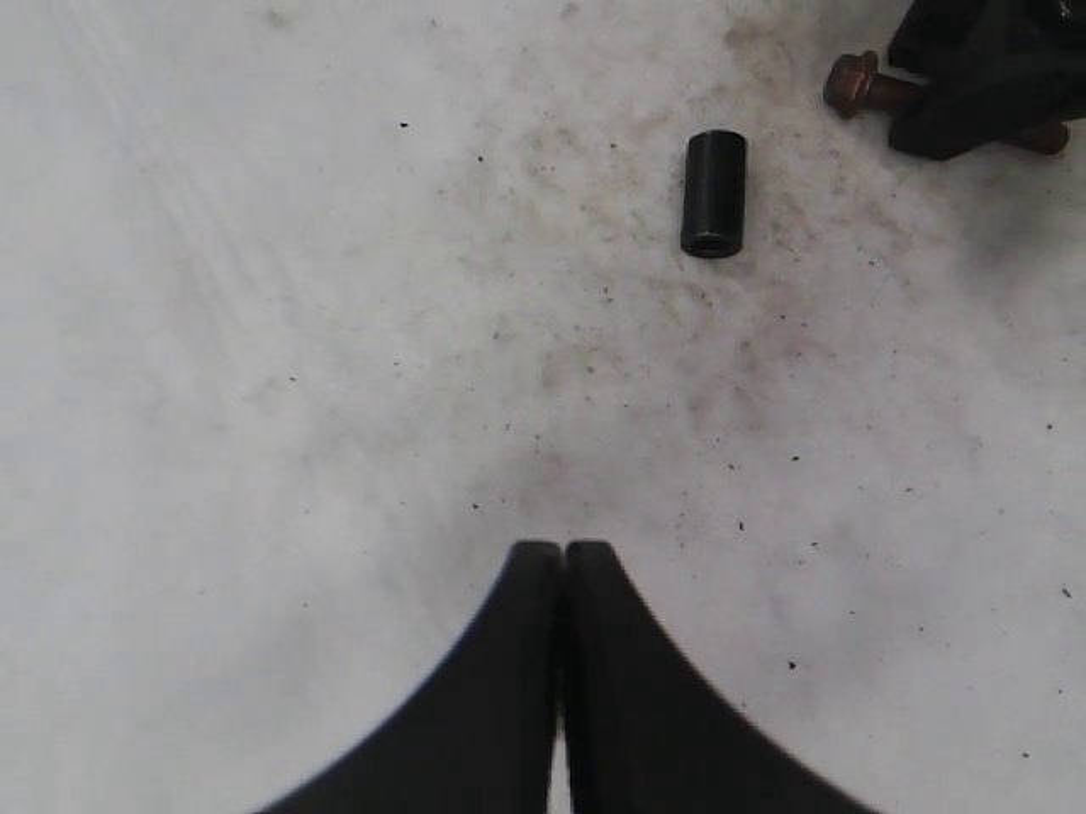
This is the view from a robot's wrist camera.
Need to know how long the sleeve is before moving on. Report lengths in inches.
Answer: 1.5
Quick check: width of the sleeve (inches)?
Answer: 0.7
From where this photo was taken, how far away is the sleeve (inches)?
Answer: 9.5
